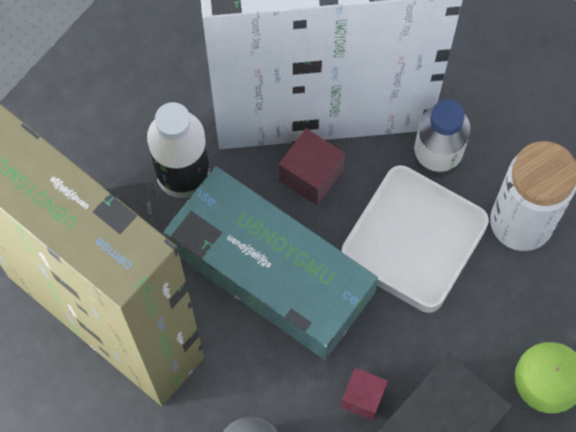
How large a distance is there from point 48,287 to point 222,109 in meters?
0.233

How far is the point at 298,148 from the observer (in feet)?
4.182

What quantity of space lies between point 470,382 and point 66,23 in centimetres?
112.4

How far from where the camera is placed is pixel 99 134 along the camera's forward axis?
1327 mm

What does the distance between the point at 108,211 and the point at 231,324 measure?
33.0cm

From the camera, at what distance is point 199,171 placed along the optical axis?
1.262 m

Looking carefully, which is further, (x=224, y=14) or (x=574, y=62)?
(x=574, y=62)

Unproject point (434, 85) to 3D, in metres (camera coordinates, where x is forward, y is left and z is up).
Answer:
(1.232, -0.131, 0.116)

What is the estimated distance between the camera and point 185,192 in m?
1.290

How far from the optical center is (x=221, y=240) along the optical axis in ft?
4.059

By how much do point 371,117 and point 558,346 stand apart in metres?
0.273

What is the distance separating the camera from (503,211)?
1.231 m

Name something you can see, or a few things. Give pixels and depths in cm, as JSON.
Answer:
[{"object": "jar", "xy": [534, 195], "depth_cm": 116.3}, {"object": "bottle", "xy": [178, 150], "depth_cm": 121.1}]

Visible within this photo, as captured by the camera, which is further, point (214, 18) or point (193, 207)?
point (193, 207)

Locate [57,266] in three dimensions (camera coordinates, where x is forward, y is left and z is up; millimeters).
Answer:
(990, 166, -37)

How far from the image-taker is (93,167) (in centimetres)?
131.6

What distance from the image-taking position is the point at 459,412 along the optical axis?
1182mm

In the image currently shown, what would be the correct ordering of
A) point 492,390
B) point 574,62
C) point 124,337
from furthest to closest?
point 574,62 > point 492,390 > point 124,337
